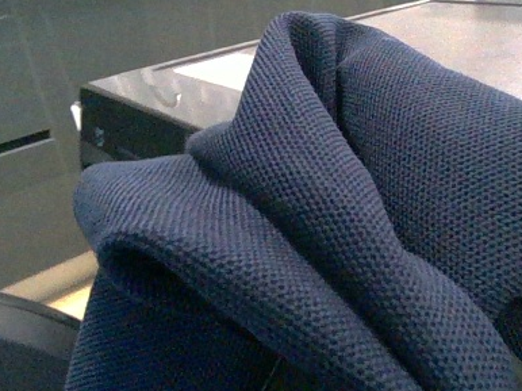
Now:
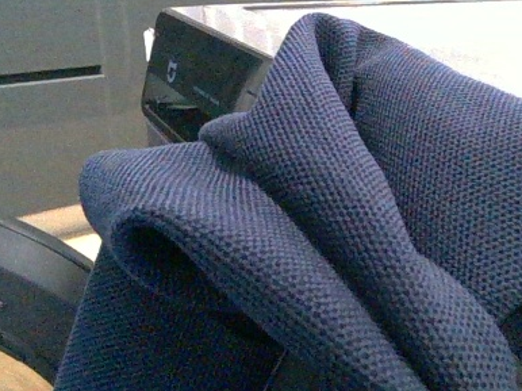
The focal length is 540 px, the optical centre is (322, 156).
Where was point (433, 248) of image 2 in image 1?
on the gripper
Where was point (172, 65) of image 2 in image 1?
[99, 132]
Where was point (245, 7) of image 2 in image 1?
[162, 67]
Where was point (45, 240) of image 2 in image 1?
[19, 303]
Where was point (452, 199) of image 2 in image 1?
moved
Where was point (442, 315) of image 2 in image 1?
on the gripper
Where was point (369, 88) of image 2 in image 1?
moved
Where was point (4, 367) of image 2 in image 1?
out of view
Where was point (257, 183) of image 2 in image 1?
moved
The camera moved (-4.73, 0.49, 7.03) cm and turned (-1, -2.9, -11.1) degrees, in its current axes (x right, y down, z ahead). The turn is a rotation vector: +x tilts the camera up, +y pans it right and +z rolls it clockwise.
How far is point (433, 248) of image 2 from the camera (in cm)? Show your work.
Match in image 1: it moves with the camera, so can't triangulate
Depth ≈ 7.3 cm
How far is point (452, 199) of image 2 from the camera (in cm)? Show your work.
Match in image 1: it moved, so can't triangulate
Depth ≈ 7.5 cm
